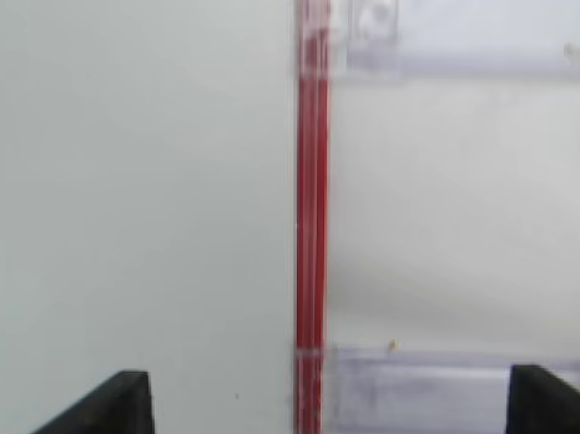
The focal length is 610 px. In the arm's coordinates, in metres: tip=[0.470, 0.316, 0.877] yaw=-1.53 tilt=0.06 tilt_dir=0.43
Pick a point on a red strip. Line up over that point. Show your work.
Red strip: at (314, 86)
Going straight down, the gripper lands at: (332, 251)
Gap right in the image ~ -0.006 m
Gap up in the image ~ 0.059 m
Image right, in the arm's axes = (cos(yaw), sin(yaw)) = (cos(-1.53), sin(-1.53)) = (0.041, -0.999)
Image up, in the arm's axes = (-sin(yaw), cos(yaw)) = (0.999, 0.041)
Move = gap right * image right + gap up * image up = -0.006 * (0.041, -0.999) + 0.059 * (0.999, 0.041) = (0.059, 0.008) m
New position = tip + move = (0.470, 0.316) + (0.059, 0.008) = (0.529, 0.324) m
Length of the move = sqrt(0.059**2 + 0.008**2) = 0.060 m
Lined up already (within 0.02 m)? 0.060 >= 0.02, so no
